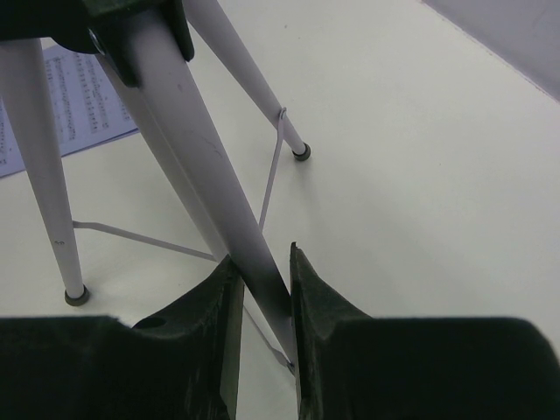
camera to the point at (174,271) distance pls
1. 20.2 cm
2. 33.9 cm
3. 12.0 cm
2
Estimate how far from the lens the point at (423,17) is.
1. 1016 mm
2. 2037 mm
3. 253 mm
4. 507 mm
4
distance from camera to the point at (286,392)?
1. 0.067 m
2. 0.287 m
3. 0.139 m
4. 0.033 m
2
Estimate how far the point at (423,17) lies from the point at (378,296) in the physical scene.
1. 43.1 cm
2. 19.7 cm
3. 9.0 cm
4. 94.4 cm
1
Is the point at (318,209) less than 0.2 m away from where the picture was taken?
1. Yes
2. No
2
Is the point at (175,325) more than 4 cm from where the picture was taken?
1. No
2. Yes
2
